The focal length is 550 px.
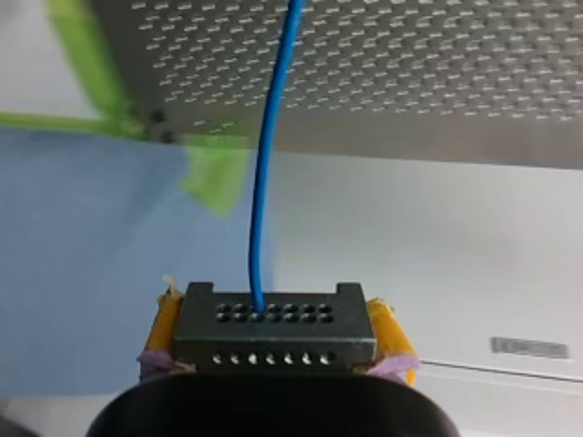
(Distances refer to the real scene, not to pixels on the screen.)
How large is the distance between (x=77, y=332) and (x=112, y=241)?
18.0 cm

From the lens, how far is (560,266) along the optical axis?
98.2 cm

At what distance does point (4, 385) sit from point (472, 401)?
2.623 feet

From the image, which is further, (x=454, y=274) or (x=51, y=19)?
(x=454, y=274)

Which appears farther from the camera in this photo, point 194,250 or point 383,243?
point 383,243

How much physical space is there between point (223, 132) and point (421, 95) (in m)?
0.200

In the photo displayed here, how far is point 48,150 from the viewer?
70.8cm

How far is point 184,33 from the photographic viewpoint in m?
0.474

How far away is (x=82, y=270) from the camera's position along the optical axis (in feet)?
2.662

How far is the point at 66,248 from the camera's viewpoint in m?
0.793

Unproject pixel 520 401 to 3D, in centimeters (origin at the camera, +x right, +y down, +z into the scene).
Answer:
(38.3, 30.8, 93.4)

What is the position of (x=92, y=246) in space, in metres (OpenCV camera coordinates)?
(-0.293, 0.041, 0.795)

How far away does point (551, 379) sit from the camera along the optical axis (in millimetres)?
879

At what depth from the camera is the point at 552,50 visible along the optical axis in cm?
44.0

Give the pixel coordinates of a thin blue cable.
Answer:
[261, 182]

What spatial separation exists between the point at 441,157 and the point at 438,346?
1.515ft

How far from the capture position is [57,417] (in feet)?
3.485

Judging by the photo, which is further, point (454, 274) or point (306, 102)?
point (454, 274)
